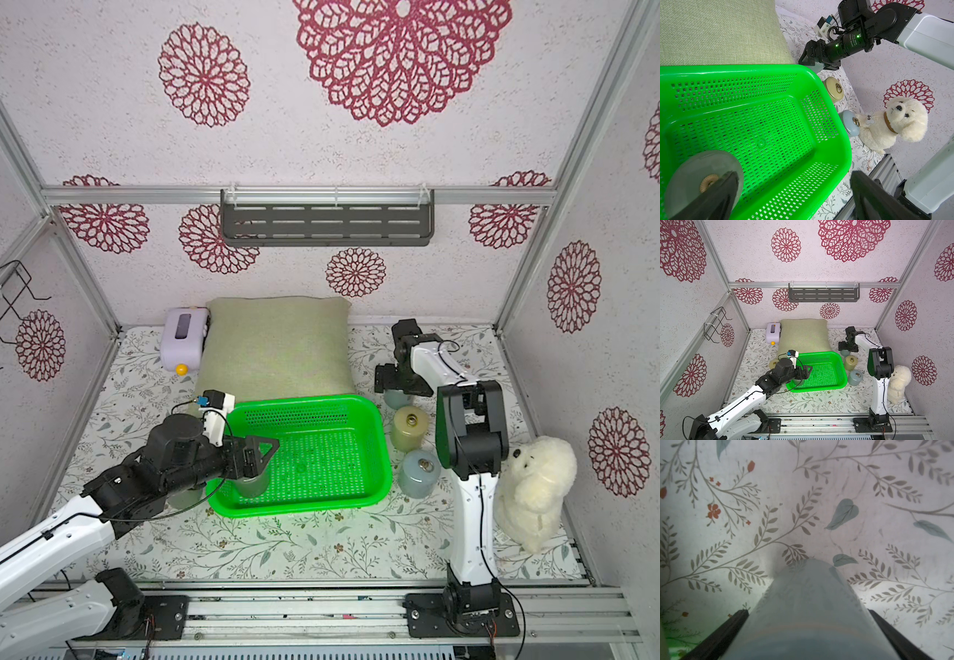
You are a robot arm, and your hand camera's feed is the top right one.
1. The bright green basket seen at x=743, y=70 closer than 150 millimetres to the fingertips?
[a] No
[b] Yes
[a] No
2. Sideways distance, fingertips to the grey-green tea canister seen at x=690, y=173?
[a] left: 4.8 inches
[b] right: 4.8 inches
[a] left: 4.8 inches
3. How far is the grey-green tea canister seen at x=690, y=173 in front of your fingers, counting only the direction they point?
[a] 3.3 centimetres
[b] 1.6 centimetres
[a] 3.3 centimetres
